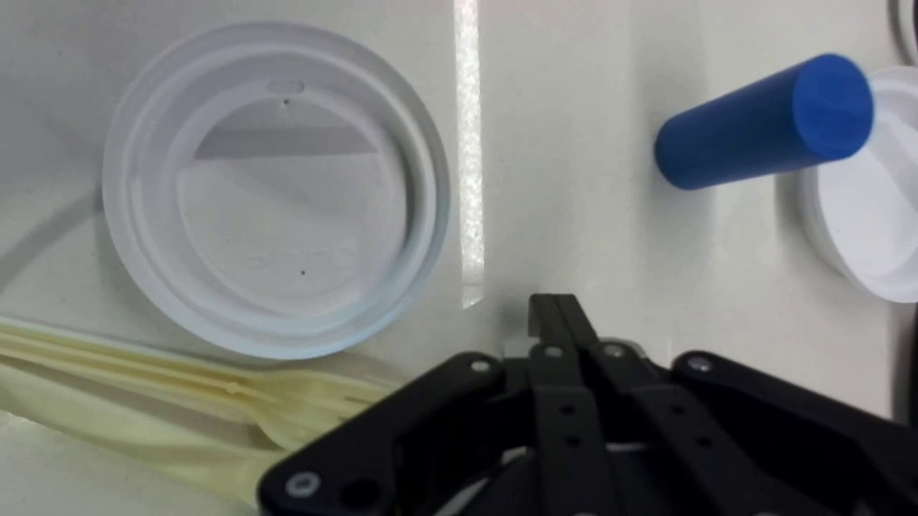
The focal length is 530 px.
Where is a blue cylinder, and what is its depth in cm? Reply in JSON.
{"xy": [760, 122], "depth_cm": 15.1}
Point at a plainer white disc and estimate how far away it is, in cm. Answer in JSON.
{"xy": [871, 208], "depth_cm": 22.1}
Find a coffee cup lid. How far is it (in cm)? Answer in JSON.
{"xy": [287, 208], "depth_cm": 16.5}
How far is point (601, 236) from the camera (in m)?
0.193
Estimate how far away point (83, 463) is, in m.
0.152
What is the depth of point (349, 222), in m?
0.170
